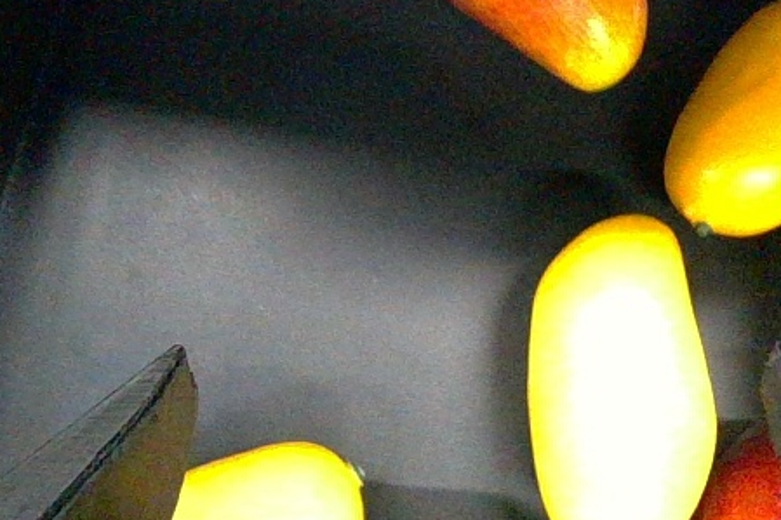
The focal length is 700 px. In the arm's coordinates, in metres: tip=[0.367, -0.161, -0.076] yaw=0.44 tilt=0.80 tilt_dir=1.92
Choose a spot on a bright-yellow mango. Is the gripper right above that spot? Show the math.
Bright-yellow mango: at (620, 386)
Where the gripper would land: (384, 387)
Gap right in the image ≈ 0.073 m
Gap up in the image ≈ 0.000 m
Image right, in the arm's axes = (cos(yaw), sin(yaw)) = (cos(0.44), sin(0.44)) = (0.905, 0.426)
Image up, in the arm's axes = (-sin(yaw), cos(yaw)) = (-0.426, 0.905)
Move = gap right × image right + gap up × image up = 0.073 × (0.905, 0.426) + 0.000 × (-0.426, 0.905) = (0.066, 0.031) m
New position = tip + move = (0.367, -0.161) + (0.066, 0.031) = (0.433, -0.130) m
Distance to move = √(0.066² + 0.031²) = 0.073 m
Lined up (within 0.02 m)? 0.073 ≥ 0.02, so no
